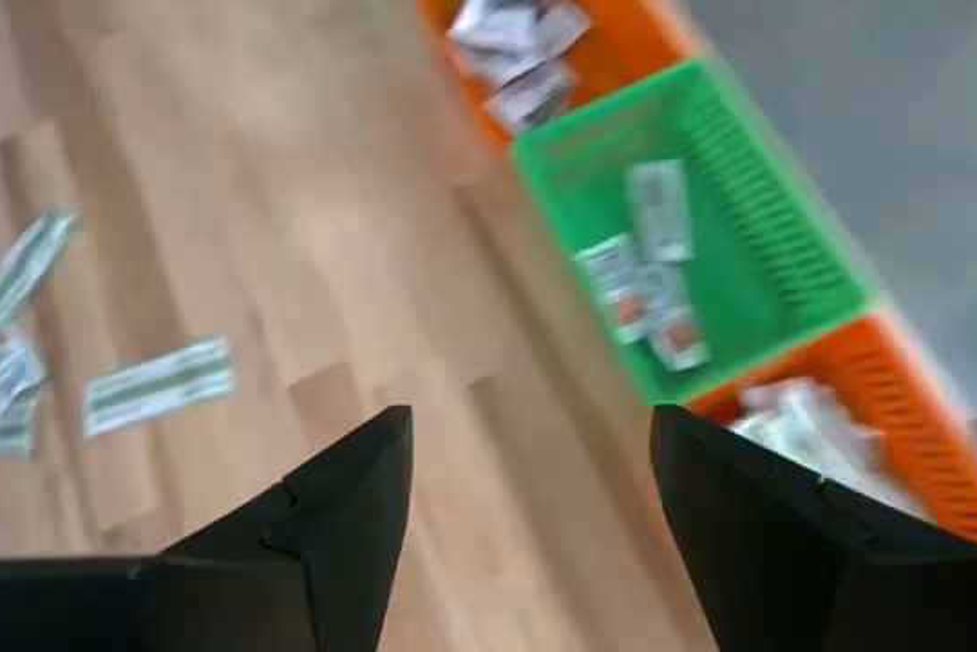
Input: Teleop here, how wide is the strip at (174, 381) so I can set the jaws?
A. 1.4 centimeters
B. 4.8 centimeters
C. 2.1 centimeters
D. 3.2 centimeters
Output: D
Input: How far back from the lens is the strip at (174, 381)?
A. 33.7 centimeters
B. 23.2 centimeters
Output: A
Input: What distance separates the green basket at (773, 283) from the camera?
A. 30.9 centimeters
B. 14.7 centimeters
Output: A
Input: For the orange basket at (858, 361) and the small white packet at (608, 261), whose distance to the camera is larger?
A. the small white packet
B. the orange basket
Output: A
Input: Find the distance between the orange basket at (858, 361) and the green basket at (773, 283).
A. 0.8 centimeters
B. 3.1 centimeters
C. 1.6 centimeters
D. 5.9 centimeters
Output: D
